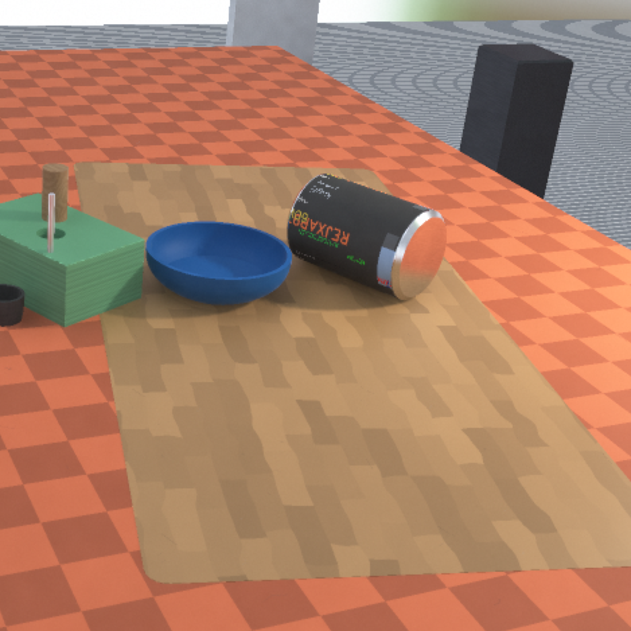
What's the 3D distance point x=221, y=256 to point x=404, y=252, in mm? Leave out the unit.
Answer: 154
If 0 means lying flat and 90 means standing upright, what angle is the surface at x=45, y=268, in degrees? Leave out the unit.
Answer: 90
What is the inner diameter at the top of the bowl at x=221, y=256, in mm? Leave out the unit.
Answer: 106
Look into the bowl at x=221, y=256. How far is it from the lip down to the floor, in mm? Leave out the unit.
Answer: 24
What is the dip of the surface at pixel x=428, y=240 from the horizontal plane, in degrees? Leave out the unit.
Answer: 90
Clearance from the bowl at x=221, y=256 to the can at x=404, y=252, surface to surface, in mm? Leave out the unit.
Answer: 15
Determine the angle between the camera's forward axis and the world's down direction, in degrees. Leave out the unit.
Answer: 65
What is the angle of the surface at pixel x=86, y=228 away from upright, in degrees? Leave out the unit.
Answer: 90
